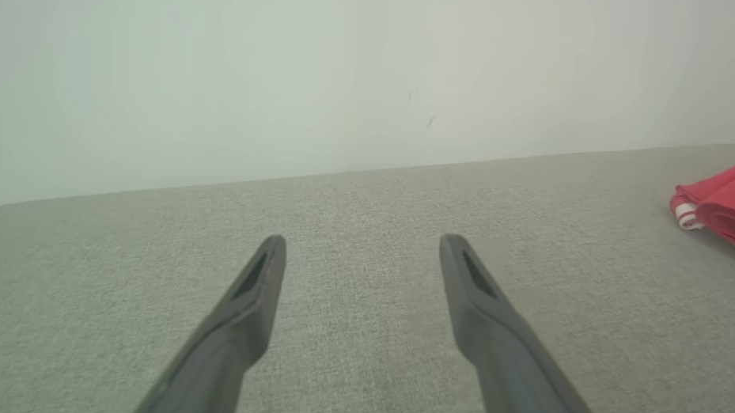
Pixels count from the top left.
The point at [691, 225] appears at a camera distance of eleven inches.
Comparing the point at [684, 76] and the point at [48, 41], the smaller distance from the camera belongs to the point at [48, 41].
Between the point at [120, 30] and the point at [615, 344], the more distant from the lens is the point at [120, 30].
